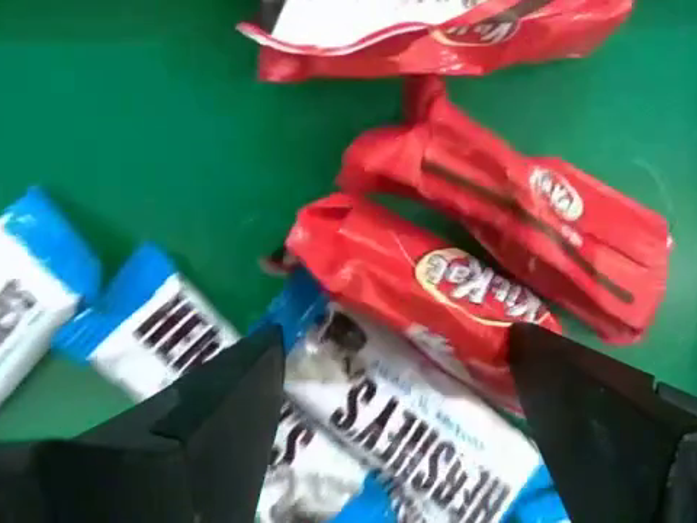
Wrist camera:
The fingertips will meet the red candy packet at (x=355, y=38) after a gripper-frame move of 0.5 inches left, 2.6 inches up and 0.5 inches forward.
The distance separating the red KitKat packet at (x=386, y=268) from the fingertips is 0.7 inches.
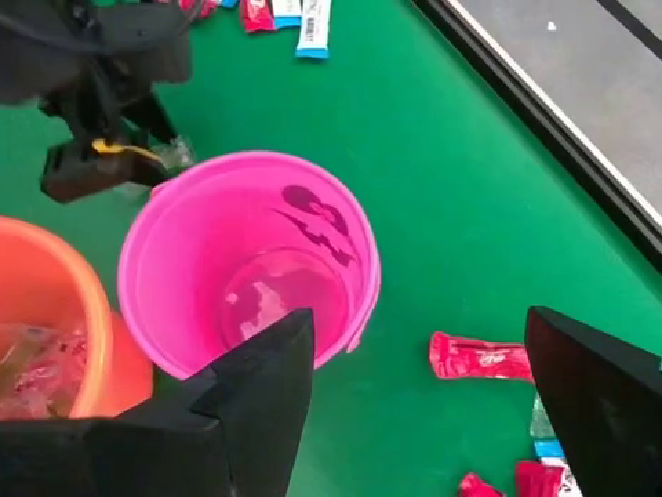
The fingertips will meet the red candy at (x=465, y=358) after a gripper-frame move of 2.0 inches right, 5.6 inches down and 7.7 inches forward.
The distance separating the pink bucket at (x=250, y=247) from the fingertips is 11.2 inches.
